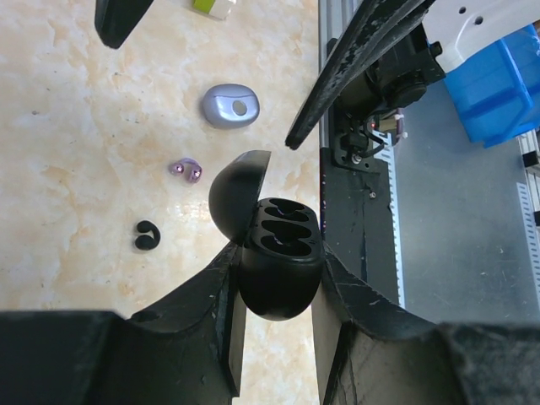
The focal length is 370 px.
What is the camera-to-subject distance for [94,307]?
0.300 metres

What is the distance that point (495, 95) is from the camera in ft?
1.911

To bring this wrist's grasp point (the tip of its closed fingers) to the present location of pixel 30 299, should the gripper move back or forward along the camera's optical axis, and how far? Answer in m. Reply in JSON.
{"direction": "forward", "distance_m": 0.131}

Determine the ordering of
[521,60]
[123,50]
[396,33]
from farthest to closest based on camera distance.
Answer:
[521,60] > [123,50] > [396,33]

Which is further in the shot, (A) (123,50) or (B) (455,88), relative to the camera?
(B) (455,88)

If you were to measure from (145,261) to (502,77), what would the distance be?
0.592 meters

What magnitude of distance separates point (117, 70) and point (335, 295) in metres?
0.355

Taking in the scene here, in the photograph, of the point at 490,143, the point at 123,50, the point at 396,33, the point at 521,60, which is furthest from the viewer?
the point at 521,60

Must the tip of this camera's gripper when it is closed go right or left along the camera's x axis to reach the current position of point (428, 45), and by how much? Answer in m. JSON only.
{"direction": "right", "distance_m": 0.160}

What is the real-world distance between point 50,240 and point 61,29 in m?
0.200

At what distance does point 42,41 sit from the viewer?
333 mm

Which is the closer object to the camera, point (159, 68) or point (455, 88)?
point (159, 68)

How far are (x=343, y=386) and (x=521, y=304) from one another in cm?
69.4

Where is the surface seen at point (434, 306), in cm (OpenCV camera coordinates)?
(22.7, 14.3, 49.4)

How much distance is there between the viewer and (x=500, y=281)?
23.09 inches

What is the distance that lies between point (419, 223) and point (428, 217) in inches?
0.89

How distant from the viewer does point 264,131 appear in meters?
0.432

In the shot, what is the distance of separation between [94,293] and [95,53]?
227 millimetres

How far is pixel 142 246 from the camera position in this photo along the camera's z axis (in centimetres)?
32.5

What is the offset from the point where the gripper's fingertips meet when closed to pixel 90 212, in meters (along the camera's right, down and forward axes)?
(-0.158, -0.011, 0.168)

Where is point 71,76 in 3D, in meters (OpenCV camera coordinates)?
(-0.183, -0.117, 0.338)

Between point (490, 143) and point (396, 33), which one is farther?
point (490, 143)

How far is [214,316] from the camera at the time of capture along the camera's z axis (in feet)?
0.251

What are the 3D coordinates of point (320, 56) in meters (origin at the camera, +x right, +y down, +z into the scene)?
(0.071, -0.206, 0.514)

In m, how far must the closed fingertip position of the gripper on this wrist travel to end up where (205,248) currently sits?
0.223

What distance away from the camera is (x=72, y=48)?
34.5cm

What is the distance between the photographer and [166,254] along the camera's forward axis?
13.39 inches
